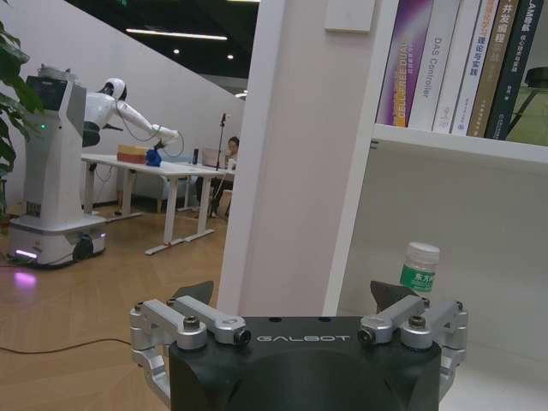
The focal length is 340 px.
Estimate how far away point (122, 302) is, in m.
2.05
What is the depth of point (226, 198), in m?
5.13
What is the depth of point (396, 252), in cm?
64.6
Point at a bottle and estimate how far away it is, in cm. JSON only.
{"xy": [421, 263], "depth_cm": 42.9}
